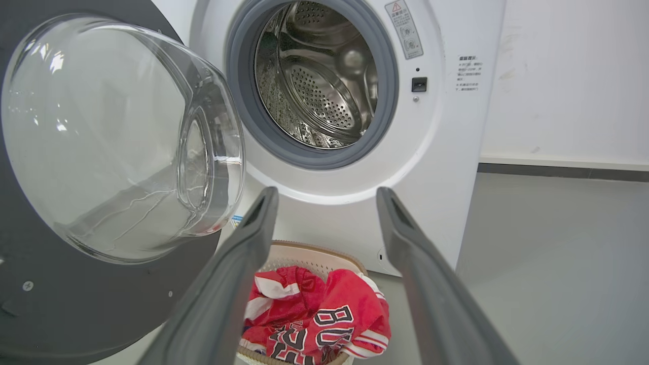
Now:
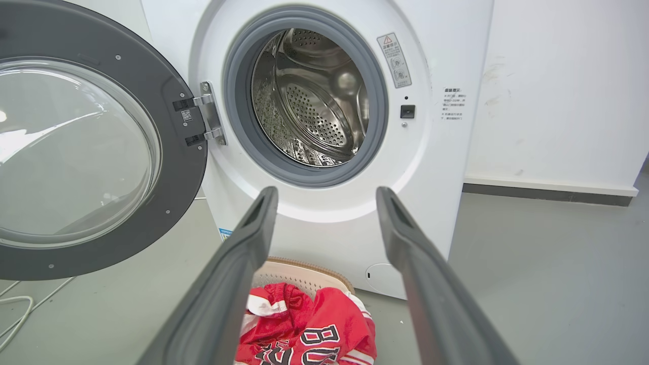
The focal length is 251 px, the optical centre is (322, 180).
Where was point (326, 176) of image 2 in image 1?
[334, 158]
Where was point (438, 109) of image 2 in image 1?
[453, 80]
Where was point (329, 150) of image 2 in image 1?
[337, 133]
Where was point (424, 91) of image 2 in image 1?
[437, 61]
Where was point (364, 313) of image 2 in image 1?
[377, 294]
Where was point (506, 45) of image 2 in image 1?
[522, 14]
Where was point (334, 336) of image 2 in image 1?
[348, 317]
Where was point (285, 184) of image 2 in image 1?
[292, 167]
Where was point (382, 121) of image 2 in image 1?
[391, 96]
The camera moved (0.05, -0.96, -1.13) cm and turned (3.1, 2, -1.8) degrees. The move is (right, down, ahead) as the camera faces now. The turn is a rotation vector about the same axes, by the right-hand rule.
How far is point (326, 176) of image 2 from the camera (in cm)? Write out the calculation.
In image 1: (334, 158)
Lens distortion: small
With the camera's turn undone = (334, 158) rotated by (-3.1, -2, 1.8) degrees = (326, 172)
Disparity in y = 172 - 176 = -4 px, too small to triangulate
Estimated depth ≈ 52.7 cm
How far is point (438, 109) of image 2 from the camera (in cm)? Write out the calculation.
In image 1: (453, 80)
Lens distortion: small
With the camera's turn undone = (453, 80) rotated by (-3.1, -2, 1.8) degrees = (442, 101)
Disparity in y = 101 - 109 = -8 px, too small to triangulate
Estimated depth ≈ 37.3 cm
